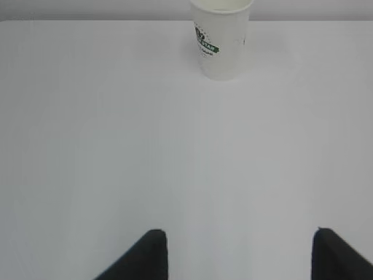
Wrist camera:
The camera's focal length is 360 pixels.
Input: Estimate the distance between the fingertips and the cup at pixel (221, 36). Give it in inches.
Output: 16
